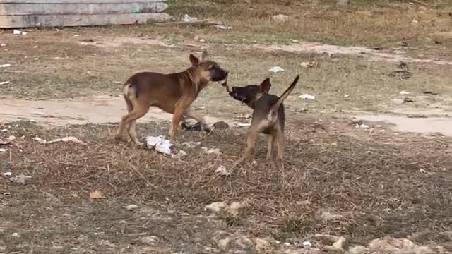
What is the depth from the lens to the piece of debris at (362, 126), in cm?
1675.7
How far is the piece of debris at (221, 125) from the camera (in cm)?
1523.9
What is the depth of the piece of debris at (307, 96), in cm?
2022.4
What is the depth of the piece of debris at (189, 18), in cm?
3564.6
